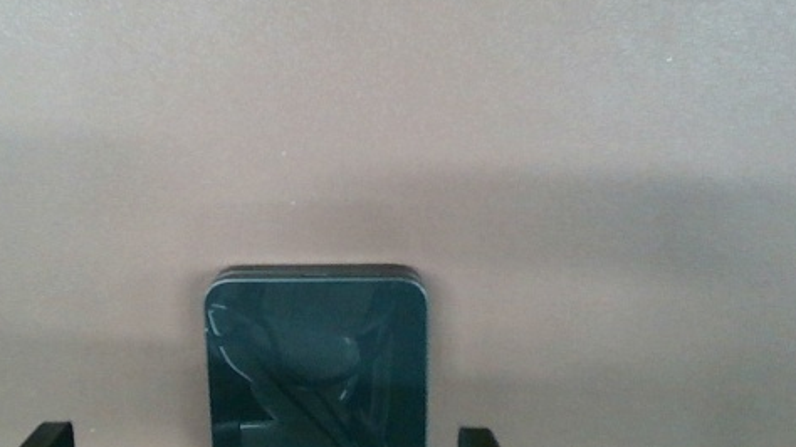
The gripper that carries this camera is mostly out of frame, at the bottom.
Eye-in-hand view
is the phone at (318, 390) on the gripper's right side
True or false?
True.
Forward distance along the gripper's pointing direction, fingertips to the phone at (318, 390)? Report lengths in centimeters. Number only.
4.6
